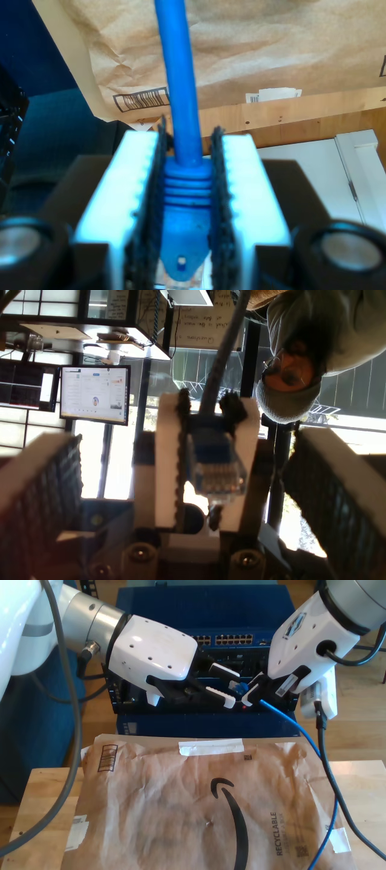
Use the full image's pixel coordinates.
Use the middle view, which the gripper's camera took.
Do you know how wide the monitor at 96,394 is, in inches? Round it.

13 inches.

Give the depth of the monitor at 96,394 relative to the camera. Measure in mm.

2095 millimetres.

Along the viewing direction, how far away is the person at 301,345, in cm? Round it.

115 centimetres.

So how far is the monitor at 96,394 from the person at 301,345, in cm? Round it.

129 centimetres.

